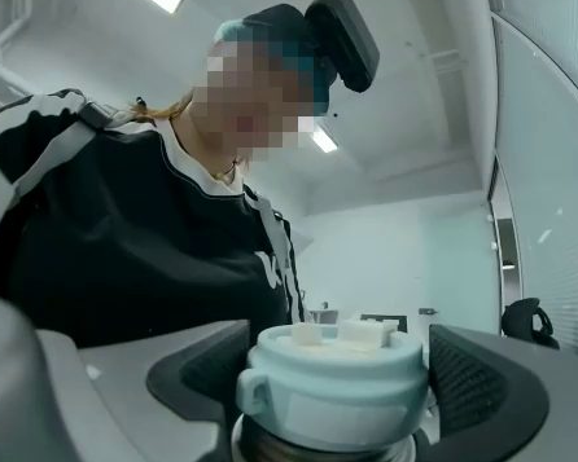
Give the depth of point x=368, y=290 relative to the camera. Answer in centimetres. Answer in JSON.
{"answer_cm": 234.9}
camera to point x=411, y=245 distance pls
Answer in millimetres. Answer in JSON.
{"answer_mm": 2108}
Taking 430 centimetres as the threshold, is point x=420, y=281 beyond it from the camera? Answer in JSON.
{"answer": false}
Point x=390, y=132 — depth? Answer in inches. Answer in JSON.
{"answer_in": 94.6}
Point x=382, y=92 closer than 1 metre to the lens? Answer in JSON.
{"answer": false}
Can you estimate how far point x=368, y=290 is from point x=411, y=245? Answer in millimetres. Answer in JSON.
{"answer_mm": 819}
